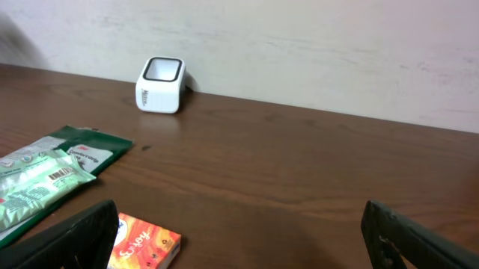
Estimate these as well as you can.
Looking at this photo, which side of the red packet at (147, 243) holds the barcode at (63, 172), left or right? Format: JSON Answer: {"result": "left"}
Told to pick the object farther left in the photo, which should the robot choose: the red packet at (147, 243) or the barcode? Format: JSON Answer: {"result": "the barcode"}
